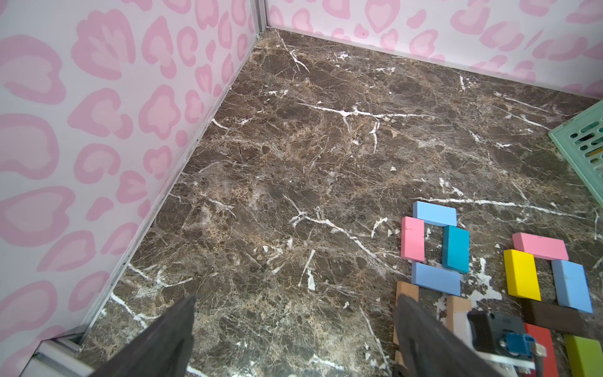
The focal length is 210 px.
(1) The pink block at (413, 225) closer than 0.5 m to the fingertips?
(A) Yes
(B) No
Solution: (A)
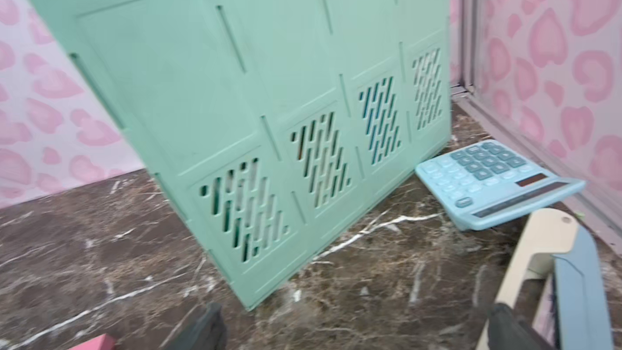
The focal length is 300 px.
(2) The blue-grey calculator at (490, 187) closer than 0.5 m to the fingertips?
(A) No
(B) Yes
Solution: (B)
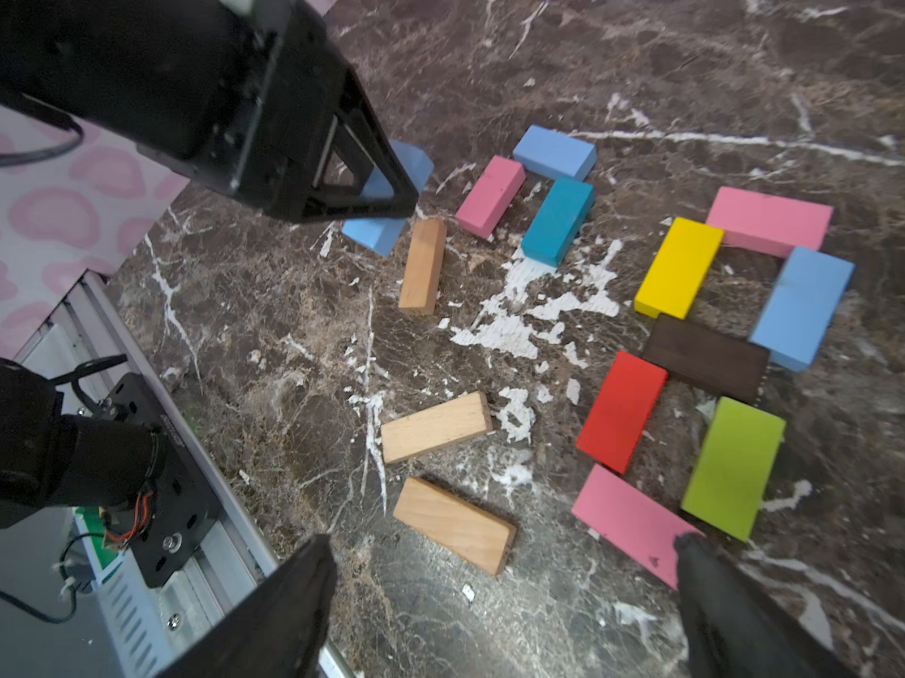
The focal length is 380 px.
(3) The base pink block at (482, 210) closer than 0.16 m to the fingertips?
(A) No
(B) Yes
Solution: (A)
